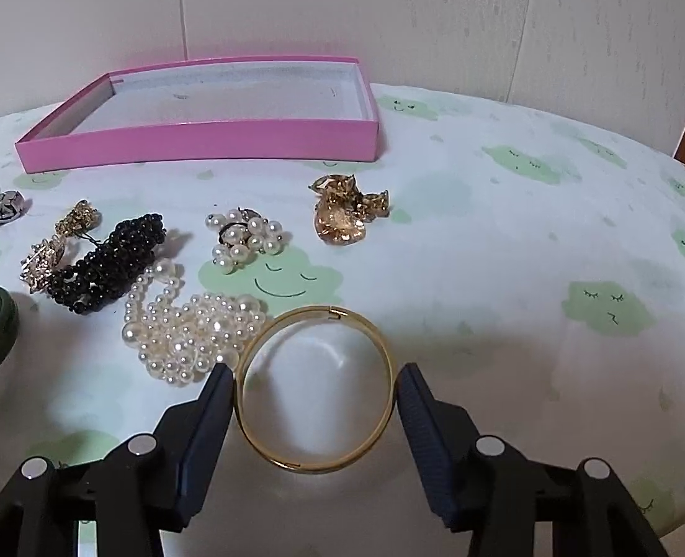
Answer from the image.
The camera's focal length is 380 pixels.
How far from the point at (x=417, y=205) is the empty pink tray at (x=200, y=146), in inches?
5.9 inches
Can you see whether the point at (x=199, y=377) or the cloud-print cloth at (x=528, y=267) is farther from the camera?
the cloud-print cloth at (x=528, y=267)
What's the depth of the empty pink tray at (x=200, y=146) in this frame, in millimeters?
237 millimeters
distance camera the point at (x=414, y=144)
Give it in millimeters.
281 millimeters
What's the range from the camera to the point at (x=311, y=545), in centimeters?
9.7 centimeters
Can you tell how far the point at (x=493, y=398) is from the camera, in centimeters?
13.8 centimeters
